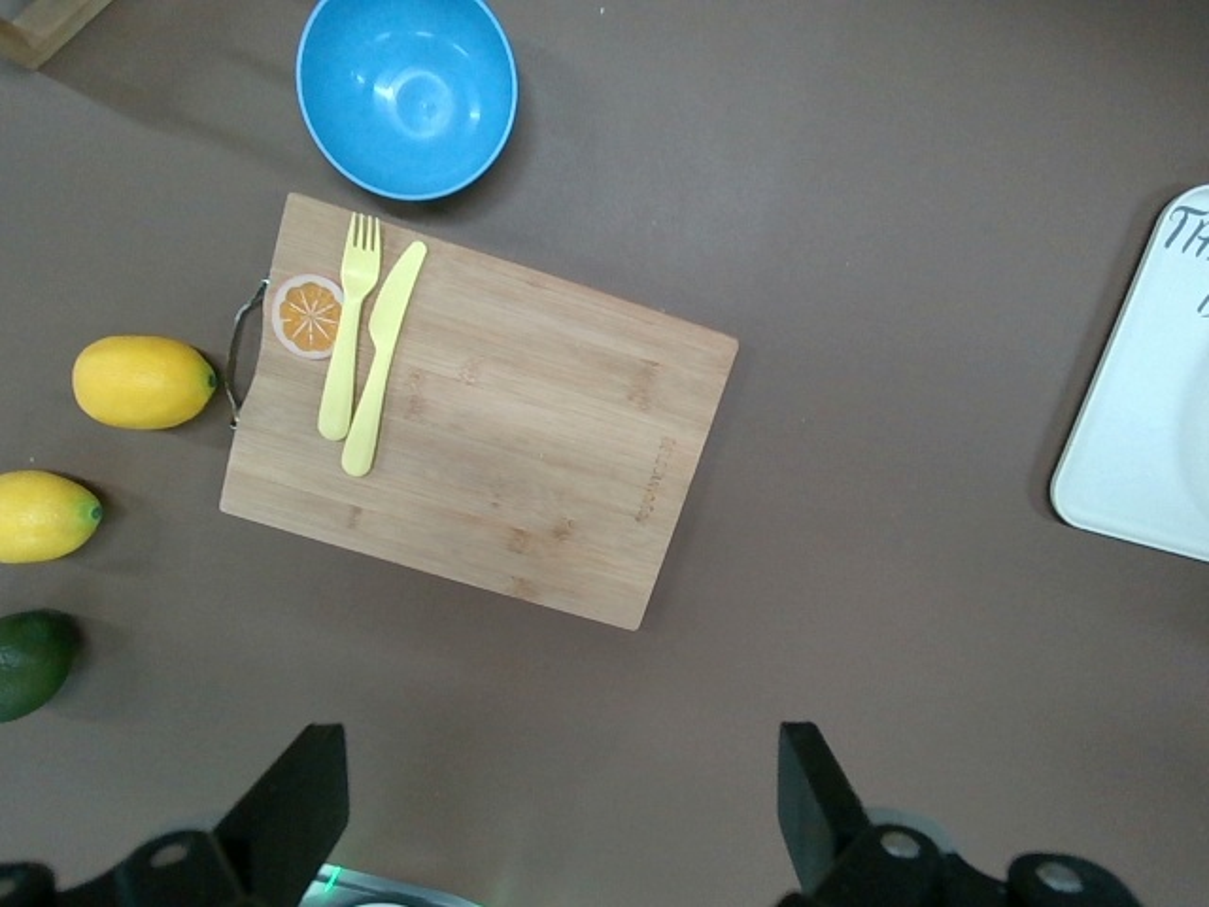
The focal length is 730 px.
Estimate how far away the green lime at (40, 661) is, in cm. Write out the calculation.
Actual size ≈ 6.8 cm
Edge pixels: (40, 611), (40, 705)
Size in the image = 705 - 611 = 94 px
Distance = focal length * actual size / size in the image = 730 * 6.8 / 94 = 52.8 cm
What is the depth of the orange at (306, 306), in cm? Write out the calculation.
Actual size ≈ 5.6 cm
Edge pixels: (296, 353), (314, 274)
Size in the image = sqrt((314 - 296)^2 + (353 - 274)^2) = 81 px
Distance = focal length * actual size / size in the image = 730 * 5.6 / 81 = 50.5 cm
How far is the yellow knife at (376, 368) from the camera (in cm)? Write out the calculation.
Actual size ≈ 16.8 cm
Edge pixels: (349, 475), (408, 246)
Size in the image = sqrt((408 - 349)^2 + (475 - 246)^2) = 236 px
Distance = focal length * actual size / size in the image = 730 * 16.8 / 236 = 52.0 cm
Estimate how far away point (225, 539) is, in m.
0.549
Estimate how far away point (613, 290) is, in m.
0.525
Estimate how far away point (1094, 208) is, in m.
0.527
